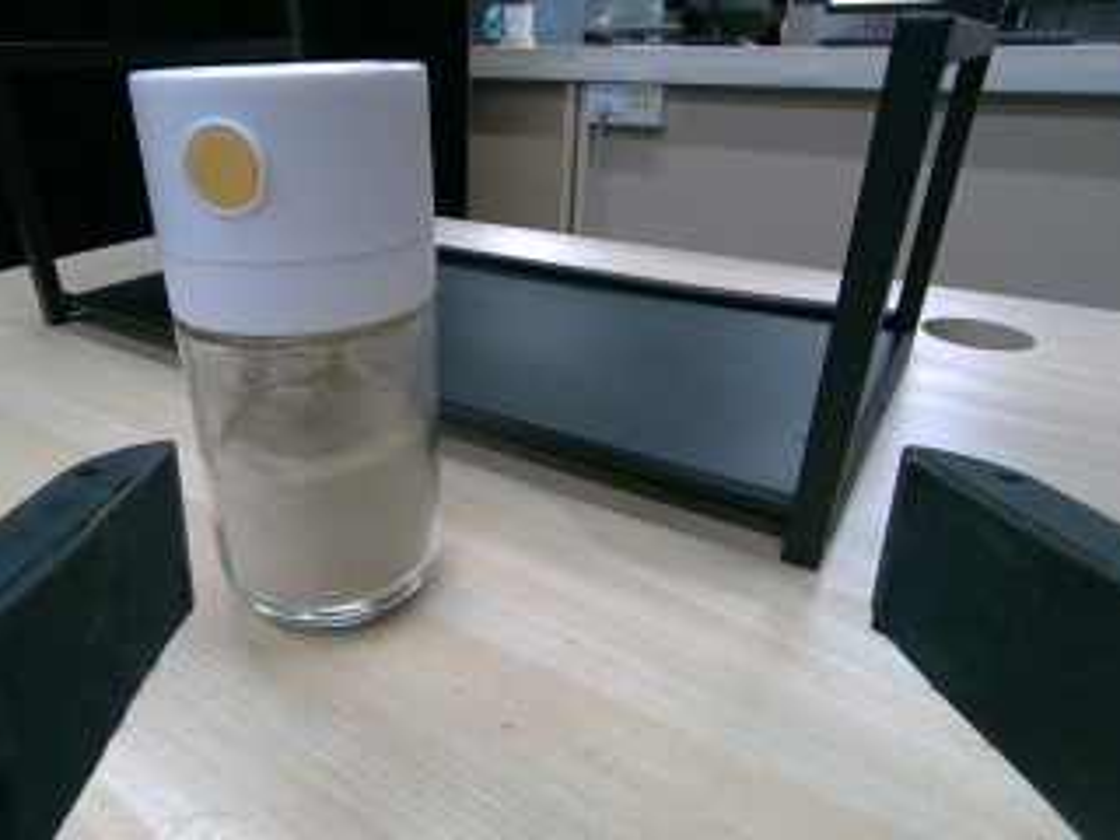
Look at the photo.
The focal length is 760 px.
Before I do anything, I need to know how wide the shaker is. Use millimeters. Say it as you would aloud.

Fifty-seven millimetres

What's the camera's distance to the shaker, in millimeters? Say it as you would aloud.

One hundred forty millimetres

